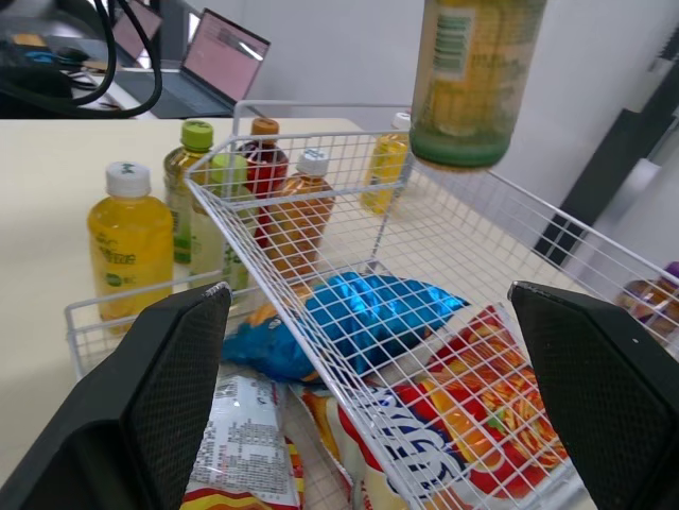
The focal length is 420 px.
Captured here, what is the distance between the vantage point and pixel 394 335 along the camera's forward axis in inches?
12.78

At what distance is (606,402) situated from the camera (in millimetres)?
69

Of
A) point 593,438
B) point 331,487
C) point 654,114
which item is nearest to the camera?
point 593,438

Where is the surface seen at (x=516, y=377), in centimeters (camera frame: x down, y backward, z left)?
(9.1, -31.1, -13.2)

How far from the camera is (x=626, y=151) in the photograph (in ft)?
2.38

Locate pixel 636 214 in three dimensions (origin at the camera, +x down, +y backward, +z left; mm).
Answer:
(-79, -744, -535)

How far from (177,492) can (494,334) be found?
0.32 m

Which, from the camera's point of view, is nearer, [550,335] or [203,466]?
[550,335]

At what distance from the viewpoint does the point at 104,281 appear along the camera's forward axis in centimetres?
32.7

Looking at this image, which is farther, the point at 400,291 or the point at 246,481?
the point at 400,291

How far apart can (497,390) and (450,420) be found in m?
0.04

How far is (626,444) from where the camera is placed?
6.5 cm

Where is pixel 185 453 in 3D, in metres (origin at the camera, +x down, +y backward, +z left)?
(0.035, -0.073, 0.028)

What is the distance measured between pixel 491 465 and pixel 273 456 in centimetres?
14.1

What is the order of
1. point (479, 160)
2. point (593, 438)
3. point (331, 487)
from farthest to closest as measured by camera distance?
1. point (331, 487)
2. point (479, 160)
3. point (593, 438)

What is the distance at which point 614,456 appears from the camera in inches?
2.67

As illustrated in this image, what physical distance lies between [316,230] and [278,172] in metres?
0.07

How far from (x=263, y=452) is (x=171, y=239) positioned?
0.18 metres

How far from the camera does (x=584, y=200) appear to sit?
2.596ft

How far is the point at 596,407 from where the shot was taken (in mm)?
71

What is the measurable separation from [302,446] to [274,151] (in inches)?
11.49

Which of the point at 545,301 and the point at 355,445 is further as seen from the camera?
the point at 355,445

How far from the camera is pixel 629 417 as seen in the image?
64 millimetres
